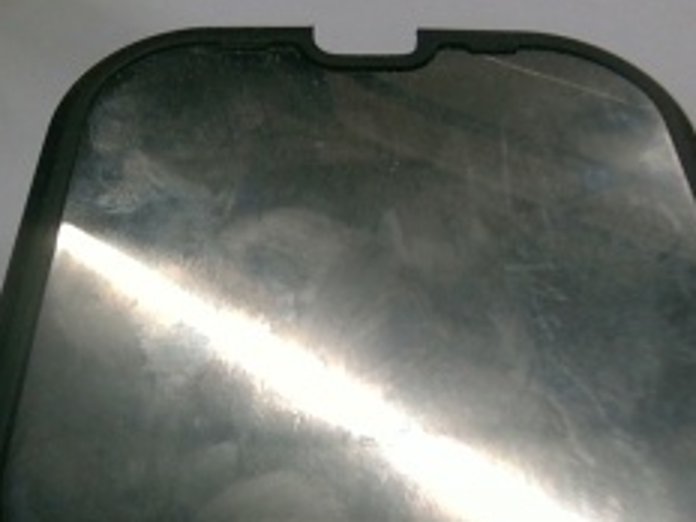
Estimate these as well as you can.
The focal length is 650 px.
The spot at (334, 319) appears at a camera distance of 3 inches.
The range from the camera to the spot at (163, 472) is 2 inches.
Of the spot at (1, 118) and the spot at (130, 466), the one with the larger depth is the spot at (1, 118).
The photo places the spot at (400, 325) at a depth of 3 inches.
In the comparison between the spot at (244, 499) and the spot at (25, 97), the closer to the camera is the spot at (244, 499).
